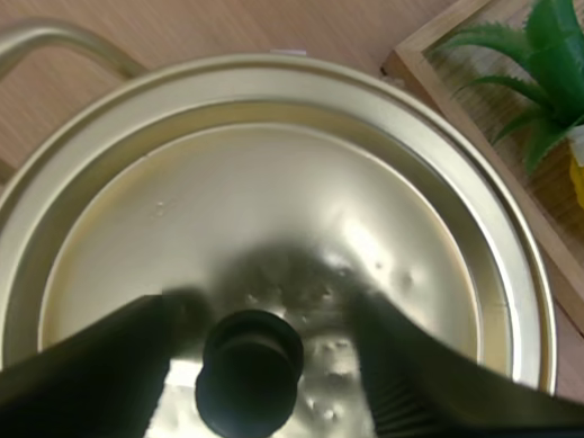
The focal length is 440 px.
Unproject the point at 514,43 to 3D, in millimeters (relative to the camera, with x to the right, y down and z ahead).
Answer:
(77, -61, 146)

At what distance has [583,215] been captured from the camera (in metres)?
0.189

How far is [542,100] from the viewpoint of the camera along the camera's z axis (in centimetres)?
15.6

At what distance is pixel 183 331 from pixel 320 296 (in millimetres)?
41

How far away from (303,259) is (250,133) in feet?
0.133

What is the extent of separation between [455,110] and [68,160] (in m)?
0.140

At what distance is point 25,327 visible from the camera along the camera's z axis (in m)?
0.132

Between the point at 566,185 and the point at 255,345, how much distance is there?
16.4cm

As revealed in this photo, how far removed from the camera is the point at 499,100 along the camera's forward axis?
0.622 feet

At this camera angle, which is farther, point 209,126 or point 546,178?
point 546,178

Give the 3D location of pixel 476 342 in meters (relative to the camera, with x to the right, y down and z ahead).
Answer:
(0.055, 0.037, 0.128)

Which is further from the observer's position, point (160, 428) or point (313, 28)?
point (313, 28)

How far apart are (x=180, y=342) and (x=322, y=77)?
0.087m

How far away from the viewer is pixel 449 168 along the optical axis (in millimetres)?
124

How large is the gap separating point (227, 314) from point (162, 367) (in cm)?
2.3

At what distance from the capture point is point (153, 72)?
125 mm

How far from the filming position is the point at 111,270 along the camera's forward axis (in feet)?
0.434

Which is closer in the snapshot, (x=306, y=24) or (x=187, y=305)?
(x=187, y=305)

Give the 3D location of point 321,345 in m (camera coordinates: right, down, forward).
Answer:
(0.008, 0.036, 0.126)

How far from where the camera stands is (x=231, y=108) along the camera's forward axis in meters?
0.127

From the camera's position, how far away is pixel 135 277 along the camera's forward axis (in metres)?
0.131
